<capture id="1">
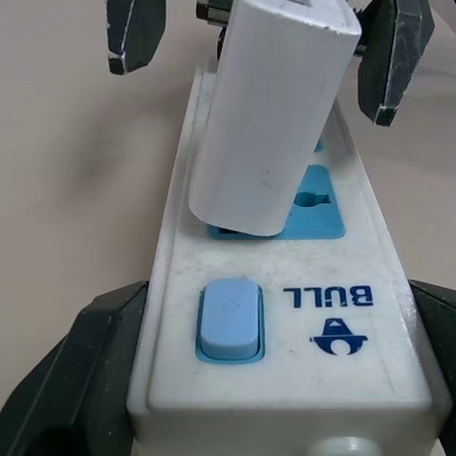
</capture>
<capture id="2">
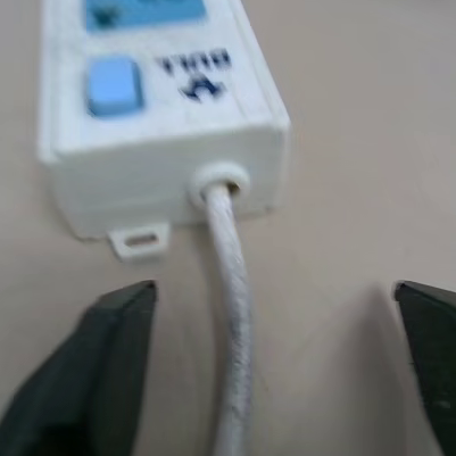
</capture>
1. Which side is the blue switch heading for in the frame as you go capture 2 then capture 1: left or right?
Right
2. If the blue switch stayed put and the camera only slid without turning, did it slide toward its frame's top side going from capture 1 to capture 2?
No
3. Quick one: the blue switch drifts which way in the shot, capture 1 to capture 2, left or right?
Left
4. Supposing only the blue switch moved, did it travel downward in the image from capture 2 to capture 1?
Yes
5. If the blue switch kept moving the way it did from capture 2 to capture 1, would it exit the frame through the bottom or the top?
The bottom
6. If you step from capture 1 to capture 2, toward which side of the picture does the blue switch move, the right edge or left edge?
Left edge
